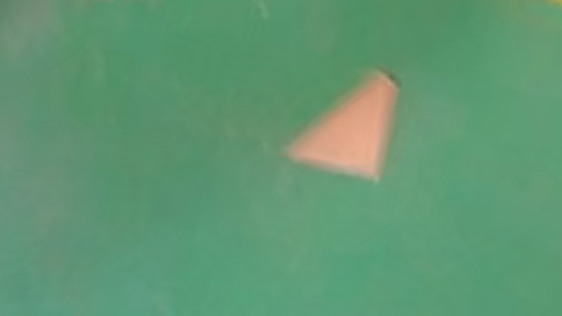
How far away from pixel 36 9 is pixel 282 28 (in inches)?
10.39

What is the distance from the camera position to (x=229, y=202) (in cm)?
94.5

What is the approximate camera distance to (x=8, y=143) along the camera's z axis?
97.3cm

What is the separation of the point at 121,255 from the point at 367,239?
247mm

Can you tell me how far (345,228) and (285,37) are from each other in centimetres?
21.0

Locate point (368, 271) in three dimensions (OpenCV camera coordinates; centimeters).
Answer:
(8.9, 11.4, 93.2)

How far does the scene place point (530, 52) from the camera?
3.118 ft

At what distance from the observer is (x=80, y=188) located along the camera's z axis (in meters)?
0.96

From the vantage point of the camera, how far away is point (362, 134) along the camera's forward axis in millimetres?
928

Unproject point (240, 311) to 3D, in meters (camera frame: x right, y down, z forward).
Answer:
(-0.039, 0.153, 0.928)

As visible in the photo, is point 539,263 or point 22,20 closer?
point 539,263

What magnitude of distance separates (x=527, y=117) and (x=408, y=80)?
0.426ft

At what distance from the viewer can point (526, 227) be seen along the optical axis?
0.92 meters

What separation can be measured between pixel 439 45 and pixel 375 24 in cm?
7.1

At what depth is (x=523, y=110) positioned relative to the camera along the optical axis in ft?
3.09

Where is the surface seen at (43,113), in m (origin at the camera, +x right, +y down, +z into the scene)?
(-0.245, -0.047, 0.978)

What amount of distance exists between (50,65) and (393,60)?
1.183 ft

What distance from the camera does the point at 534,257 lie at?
90.5 centimetres

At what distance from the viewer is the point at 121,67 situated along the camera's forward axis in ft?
3.22
